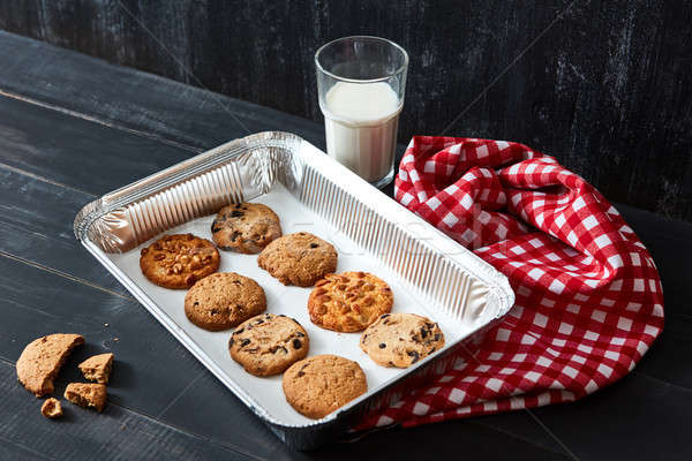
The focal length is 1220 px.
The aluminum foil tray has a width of 8.4 in.
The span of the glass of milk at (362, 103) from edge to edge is 2.8 in.
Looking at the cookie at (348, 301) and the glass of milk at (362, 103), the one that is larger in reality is the glass of milk.
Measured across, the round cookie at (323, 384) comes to 2.3 in.
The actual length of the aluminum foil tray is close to 13.6 in.
